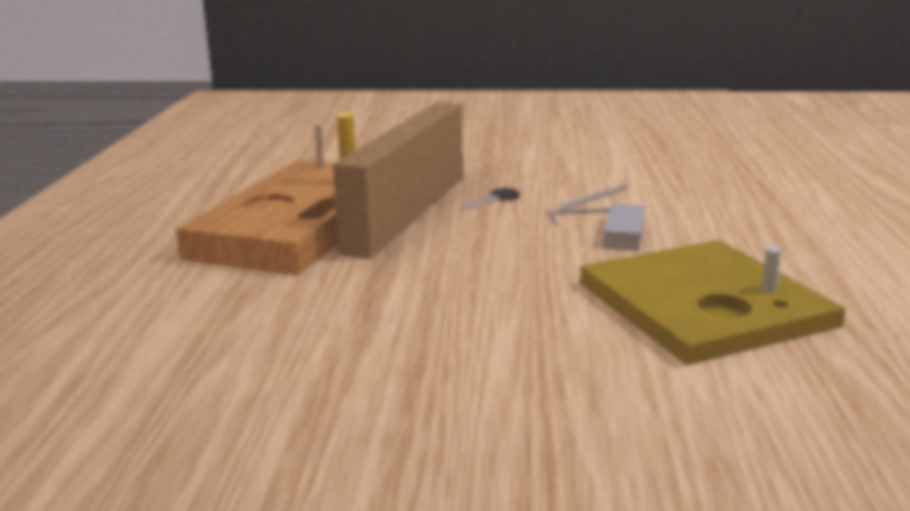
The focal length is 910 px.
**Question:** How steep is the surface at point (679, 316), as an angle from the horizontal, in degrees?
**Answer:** 0 deg

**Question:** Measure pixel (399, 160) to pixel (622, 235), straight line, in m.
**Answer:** 0.151 metres

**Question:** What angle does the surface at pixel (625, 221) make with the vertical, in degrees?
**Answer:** 89 deg

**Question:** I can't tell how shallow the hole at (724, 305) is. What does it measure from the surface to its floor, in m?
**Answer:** 0.008 metres

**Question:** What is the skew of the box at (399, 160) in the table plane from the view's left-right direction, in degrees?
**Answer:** 70 deg

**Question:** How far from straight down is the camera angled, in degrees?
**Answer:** 67 deg

